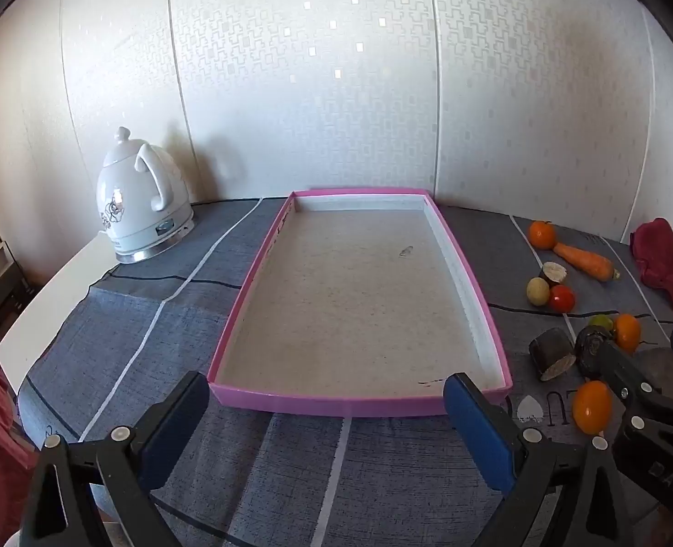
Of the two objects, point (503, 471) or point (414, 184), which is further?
point (414, 184)

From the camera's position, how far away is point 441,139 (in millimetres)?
332

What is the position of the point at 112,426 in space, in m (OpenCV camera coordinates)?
(-0.174, 0.117, 0.142)

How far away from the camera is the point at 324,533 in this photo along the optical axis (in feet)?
0.328

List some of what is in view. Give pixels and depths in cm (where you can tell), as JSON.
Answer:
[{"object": "shallow pink-rimmed tray", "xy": [356, 404], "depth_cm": 14.1}, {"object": "crumpled dark red cloth", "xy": [663, 260]}, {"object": "white ceramic kettle", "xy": [143, 205], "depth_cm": 30.5}]

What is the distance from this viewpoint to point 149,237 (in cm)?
33.1

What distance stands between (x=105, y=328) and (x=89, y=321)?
1.79 inches

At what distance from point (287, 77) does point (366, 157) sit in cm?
16.2

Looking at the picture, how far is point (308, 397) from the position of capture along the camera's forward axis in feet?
0.454

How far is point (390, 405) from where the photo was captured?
5.57 inches

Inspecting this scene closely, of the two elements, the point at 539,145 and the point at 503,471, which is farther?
the point at 539,145

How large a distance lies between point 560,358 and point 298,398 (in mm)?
176

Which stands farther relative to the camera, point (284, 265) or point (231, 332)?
point (284, 265)

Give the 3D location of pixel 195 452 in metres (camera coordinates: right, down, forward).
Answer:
(-0.089, 0.113, 0.136)

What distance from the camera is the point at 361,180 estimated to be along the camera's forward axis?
0.396m

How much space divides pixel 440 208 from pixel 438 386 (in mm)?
282

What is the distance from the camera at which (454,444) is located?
0.450 ft

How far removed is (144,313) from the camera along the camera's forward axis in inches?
9.41
